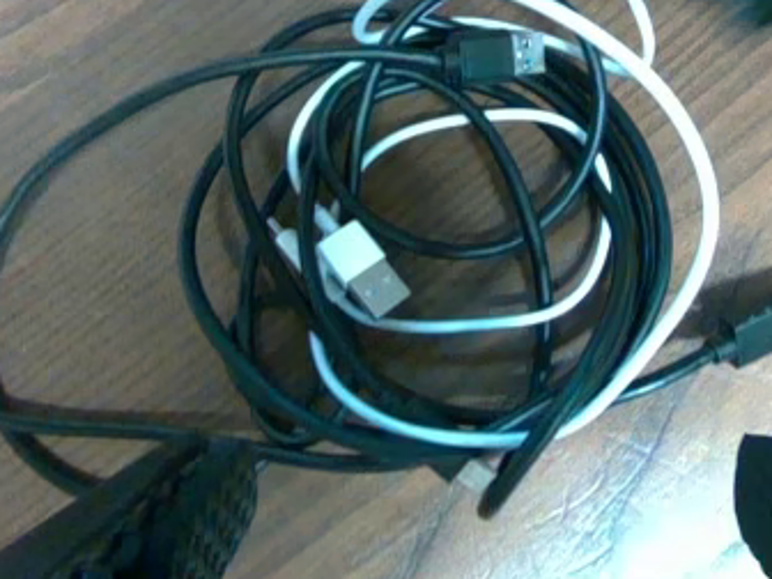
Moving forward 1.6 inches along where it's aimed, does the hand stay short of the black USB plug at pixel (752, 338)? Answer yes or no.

yes

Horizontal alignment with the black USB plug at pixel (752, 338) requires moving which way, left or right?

right

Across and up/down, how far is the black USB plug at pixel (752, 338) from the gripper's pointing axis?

2.7 inches right, then 1.8 inches down

